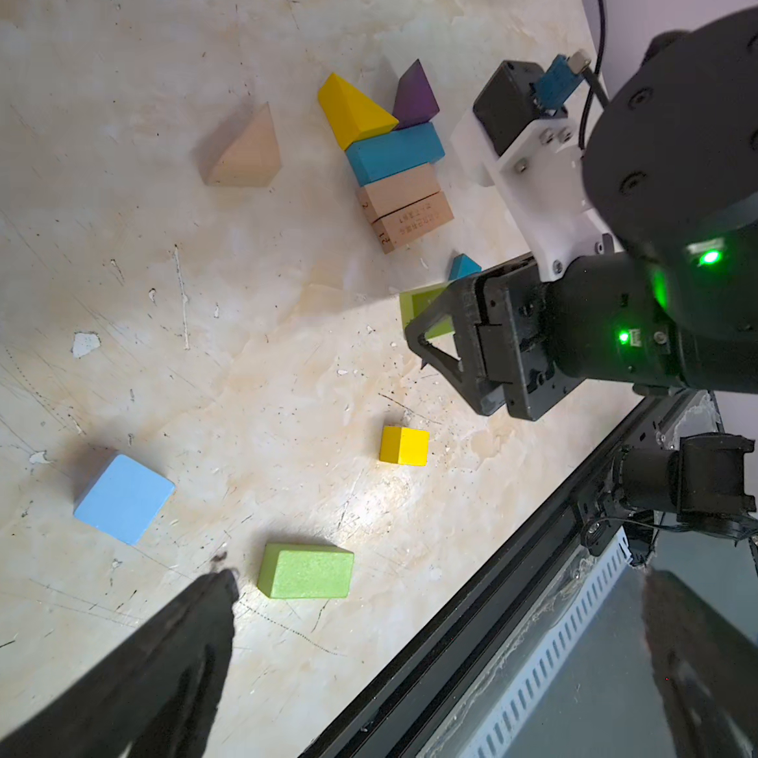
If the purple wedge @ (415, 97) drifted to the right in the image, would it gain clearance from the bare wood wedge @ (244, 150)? Yes.
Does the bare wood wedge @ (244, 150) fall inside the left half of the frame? Yes.
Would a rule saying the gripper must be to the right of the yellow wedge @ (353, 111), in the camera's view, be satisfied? Yes.
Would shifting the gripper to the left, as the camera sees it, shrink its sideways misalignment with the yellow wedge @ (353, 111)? Yes.
